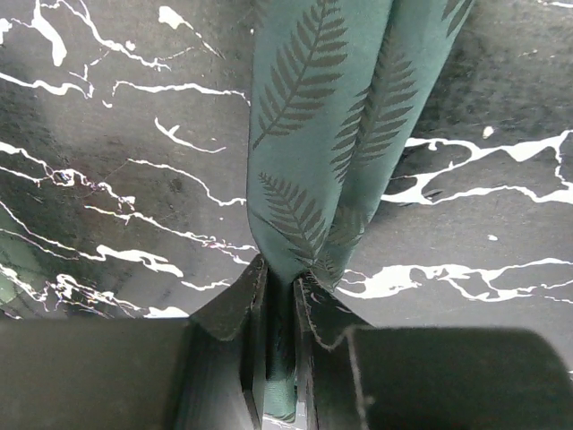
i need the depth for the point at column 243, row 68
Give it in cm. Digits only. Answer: 10.4
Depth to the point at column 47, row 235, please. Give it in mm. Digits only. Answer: 198
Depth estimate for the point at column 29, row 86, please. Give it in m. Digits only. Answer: 0.132
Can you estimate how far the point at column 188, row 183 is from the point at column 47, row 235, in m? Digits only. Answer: 0.116
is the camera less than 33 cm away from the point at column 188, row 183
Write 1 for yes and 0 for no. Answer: 1
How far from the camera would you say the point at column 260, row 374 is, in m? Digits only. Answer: 0.093
